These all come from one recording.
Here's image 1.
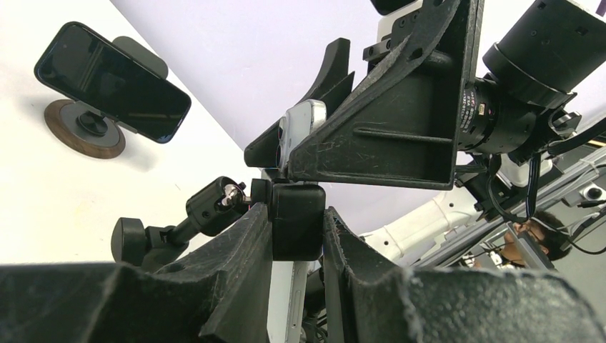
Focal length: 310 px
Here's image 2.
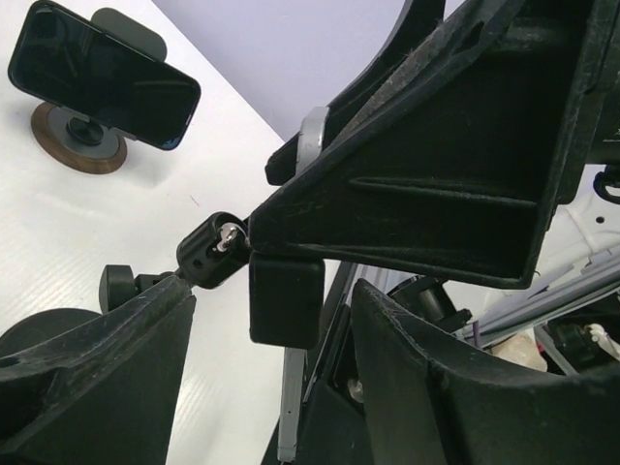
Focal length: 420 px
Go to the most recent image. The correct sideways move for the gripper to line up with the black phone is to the left.
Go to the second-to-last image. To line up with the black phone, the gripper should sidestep left.
